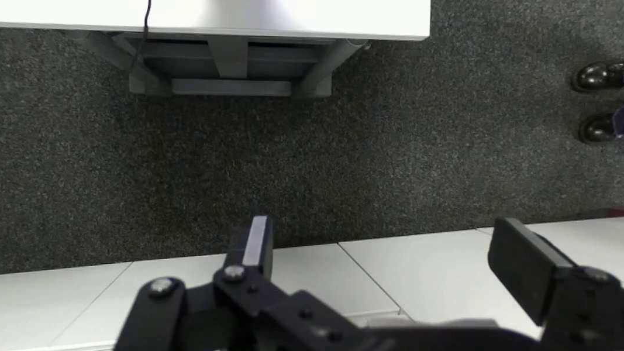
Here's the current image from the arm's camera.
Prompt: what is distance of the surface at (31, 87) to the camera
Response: 112 cm

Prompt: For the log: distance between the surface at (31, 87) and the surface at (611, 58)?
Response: 176 cm

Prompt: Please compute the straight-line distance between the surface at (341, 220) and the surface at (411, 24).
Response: 77 cm

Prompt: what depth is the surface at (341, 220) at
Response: 132 cm

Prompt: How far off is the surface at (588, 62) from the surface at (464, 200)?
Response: 62 cm

